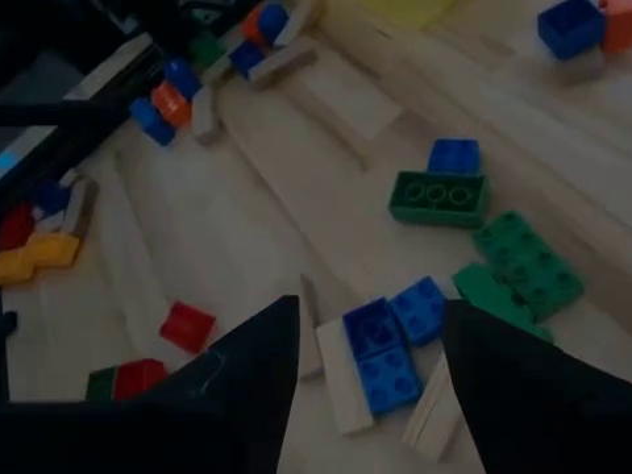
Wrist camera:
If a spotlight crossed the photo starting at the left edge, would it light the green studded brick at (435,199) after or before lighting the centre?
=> After.
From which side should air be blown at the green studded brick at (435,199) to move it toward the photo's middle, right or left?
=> Right.
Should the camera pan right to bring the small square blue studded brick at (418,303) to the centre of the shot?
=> Yes.
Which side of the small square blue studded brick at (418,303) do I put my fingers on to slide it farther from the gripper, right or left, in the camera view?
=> Left.
